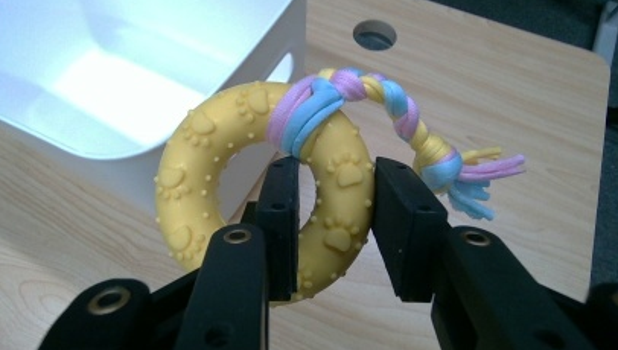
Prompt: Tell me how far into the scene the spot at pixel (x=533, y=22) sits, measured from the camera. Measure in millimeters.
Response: Approx. 1295 millimeters.

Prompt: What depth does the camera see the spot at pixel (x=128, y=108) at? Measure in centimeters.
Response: Approx. 32.1 centimeters.

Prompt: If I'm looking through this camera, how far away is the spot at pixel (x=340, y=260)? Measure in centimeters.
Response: Approx. 9.4 centimeters.

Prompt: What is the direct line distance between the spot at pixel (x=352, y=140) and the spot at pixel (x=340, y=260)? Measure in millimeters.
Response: Approx. 34 millimeters.

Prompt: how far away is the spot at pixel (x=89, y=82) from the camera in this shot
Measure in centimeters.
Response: Approx. 33.2 centimeters.

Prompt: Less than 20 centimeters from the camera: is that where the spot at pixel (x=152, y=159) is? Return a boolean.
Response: True

